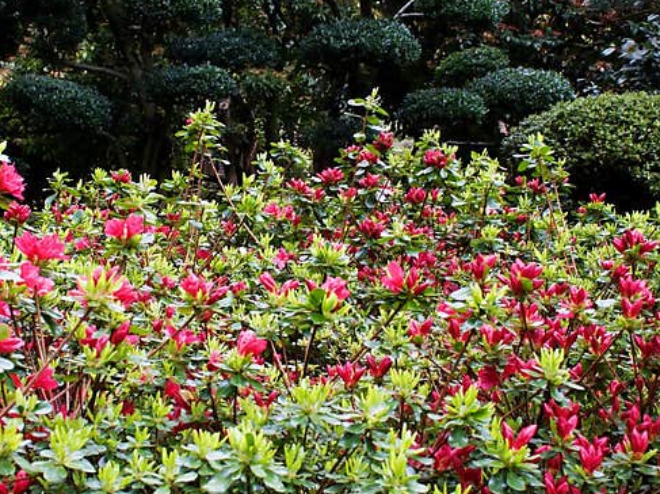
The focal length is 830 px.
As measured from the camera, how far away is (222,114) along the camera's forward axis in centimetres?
635

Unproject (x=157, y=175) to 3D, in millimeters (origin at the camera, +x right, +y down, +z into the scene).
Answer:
(-1379, -569, 6572)

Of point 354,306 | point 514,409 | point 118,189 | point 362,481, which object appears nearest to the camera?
point 362,481

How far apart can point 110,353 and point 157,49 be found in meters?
6.13

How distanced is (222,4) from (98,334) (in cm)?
630

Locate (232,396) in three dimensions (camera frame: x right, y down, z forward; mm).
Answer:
(-157, 240, 1317)

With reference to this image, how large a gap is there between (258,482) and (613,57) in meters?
7.47

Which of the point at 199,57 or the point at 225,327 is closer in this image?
the point at 225,327

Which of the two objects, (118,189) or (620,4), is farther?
(620,4)

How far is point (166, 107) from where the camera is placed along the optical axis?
5.98 meters

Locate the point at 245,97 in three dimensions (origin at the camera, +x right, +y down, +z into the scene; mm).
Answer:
(-648, -1147, 6354)

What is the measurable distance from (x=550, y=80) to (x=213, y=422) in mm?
5386

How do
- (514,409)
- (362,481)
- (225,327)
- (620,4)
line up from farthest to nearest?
(620,4) > (225,327) > (514,409) > (362,481)

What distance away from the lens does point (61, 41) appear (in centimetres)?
656

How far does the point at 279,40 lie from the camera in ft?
24.3

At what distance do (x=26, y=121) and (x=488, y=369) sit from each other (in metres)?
5.19

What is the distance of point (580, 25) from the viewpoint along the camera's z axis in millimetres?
8548

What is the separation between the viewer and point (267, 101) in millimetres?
6582

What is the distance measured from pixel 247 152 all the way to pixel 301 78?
770mm

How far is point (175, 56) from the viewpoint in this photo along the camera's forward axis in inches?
246

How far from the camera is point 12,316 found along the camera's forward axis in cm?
142

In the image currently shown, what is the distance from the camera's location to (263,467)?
105 centimetres

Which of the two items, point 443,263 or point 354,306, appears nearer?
point 354,306
